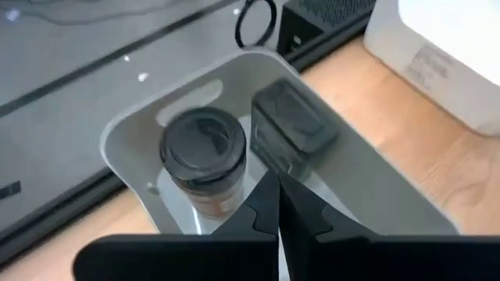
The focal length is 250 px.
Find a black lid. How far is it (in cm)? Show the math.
Position in the image: (204, 140)
Edge pixels: (169, 172), (235, 118)
Size in pixels = √((235 − 169)² + (172 − 118)²) = 85 px
True size ≈ 4.0 cm
Distance = focal length × true size / size in pixels = 250 × 4.0 / 85 = 11.8 cm
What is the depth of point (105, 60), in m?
1.374
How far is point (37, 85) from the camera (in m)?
1.297
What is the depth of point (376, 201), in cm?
18.0
